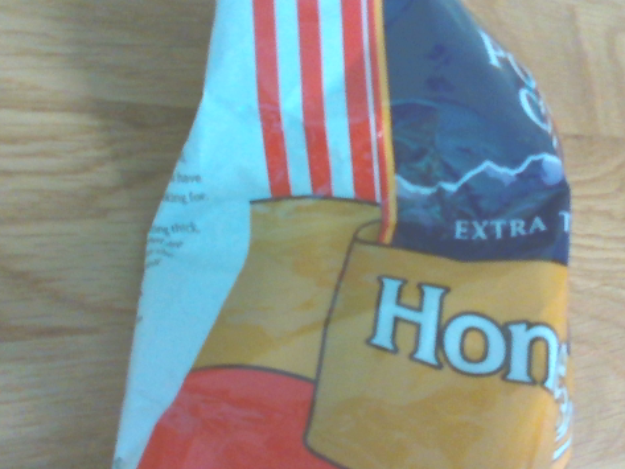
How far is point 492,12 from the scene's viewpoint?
0.244 meters

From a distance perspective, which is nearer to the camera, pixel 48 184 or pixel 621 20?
pixel 48 184

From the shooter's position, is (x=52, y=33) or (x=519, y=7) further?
(x=519, y=7)

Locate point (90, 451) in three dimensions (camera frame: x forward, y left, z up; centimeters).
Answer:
(14.6, 4.0, -3.9)

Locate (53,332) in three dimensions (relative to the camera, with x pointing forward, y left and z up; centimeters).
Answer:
(14.7, 4.8, -1.8)

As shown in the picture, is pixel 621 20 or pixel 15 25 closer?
pixel 15 25

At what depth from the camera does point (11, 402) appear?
140 mm

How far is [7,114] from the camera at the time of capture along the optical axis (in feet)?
0.499

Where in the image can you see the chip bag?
(390, 308)

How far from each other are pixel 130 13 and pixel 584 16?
0.166 metres

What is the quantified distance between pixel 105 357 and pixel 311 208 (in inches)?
2.04

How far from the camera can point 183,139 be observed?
0.567 feet

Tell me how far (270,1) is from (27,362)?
7.7 centimetres

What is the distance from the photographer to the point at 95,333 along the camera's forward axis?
0.151 metres

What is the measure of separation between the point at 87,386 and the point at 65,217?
3.3 centimetres

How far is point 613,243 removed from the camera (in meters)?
0.250

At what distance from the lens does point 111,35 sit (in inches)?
6.67

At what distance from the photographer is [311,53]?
0.452 ft
